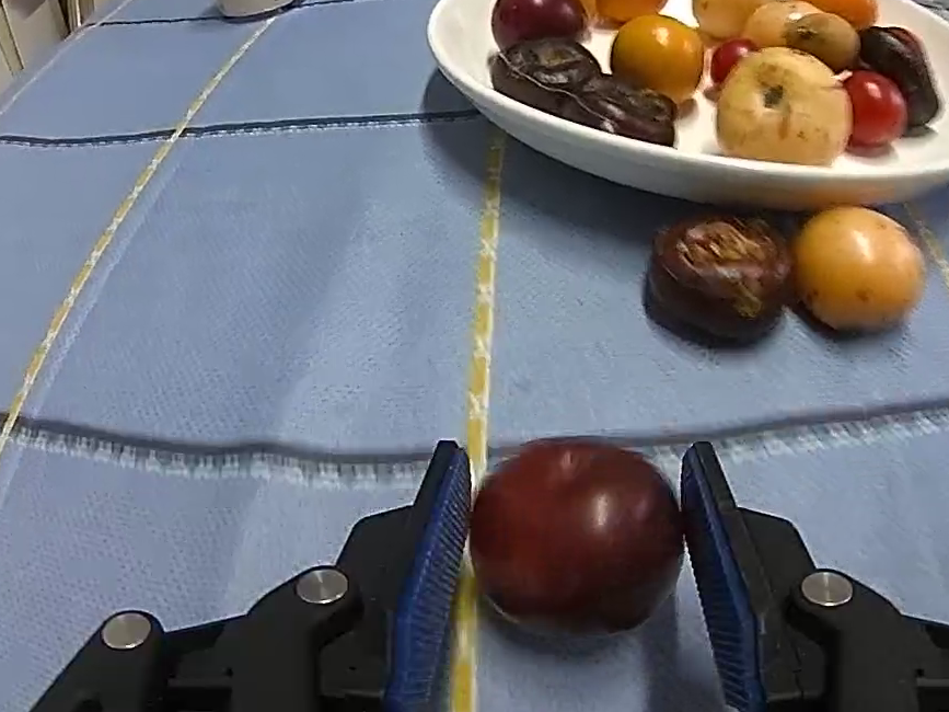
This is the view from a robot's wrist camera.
Q: Determine the physical width of the dark brown fruit @ column 721, row 272. In inches, please.
A: 1.5
Q: how far is the white plate @ column 848, row 183 from the dark brown fruit @ column 721, row 272 in real life
In inches, please.
A: 1.9
